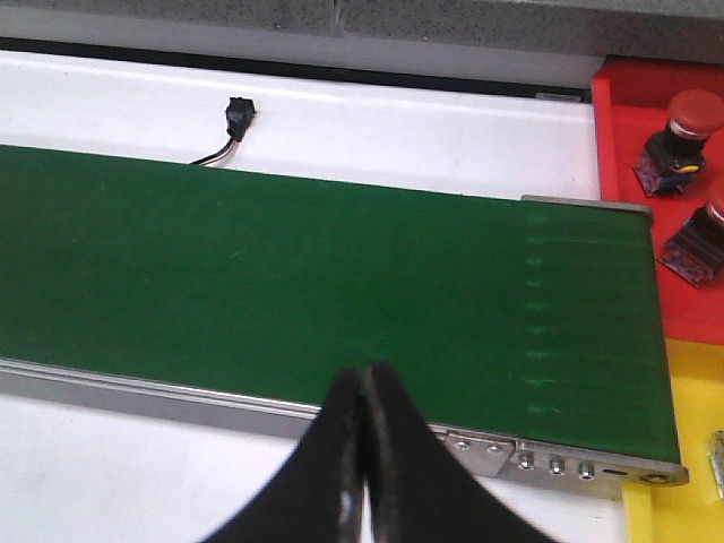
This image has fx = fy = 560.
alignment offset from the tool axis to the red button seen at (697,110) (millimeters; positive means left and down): -217, -33
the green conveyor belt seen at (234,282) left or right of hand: left
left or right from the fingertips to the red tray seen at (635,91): right
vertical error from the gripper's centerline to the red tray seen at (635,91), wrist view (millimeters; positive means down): -37
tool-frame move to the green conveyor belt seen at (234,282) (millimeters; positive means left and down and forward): 76, 56, 199
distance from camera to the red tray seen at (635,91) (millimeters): 464
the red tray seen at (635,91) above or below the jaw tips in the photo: above
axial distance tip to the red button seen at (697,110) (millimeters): 283
